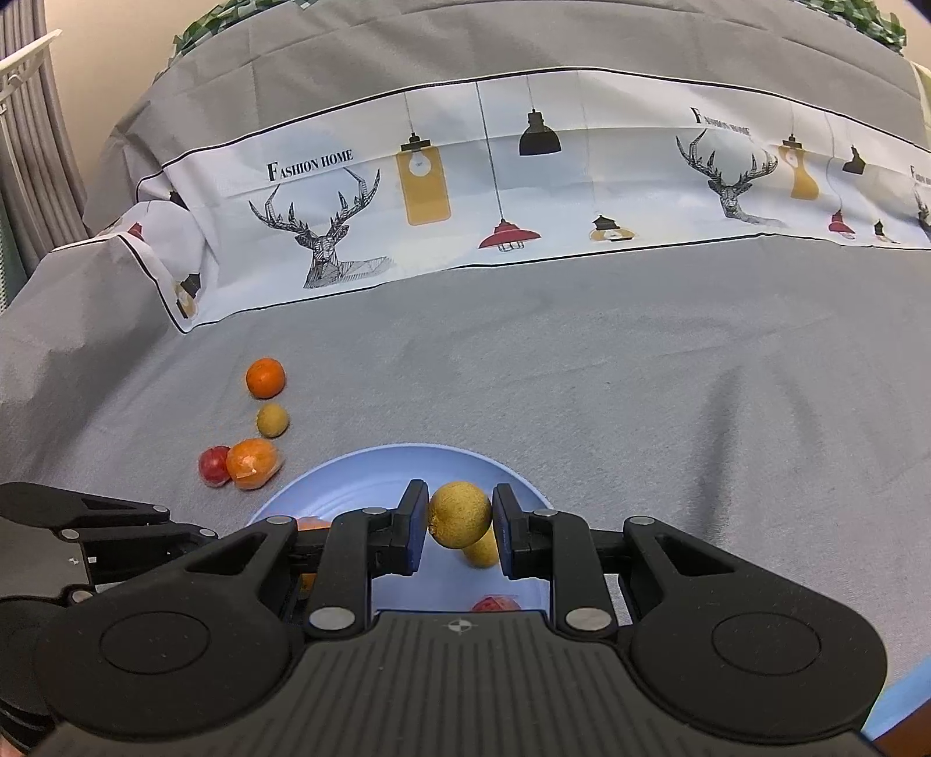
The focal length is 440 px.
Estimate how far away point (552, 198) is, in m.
0.56
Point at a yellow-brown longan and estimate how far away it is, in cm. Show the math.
Location: (459, 515)
Edge pixels: (458, 549), (461, 481)
Span in the image = sqrt((461 - 458)^2 + (549 - 481)^2) = 68 px
Physical span: about 2.2 cm
Distance from the camera = focal length * physical span / span in the image = 440 * 2.2 / 68 = 14.2 cm
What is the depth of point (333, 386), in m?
0.38
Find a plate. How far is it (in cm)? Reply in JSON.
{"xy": [372, 472], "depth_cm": 27.4}
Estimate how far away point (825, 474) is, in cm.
21.9
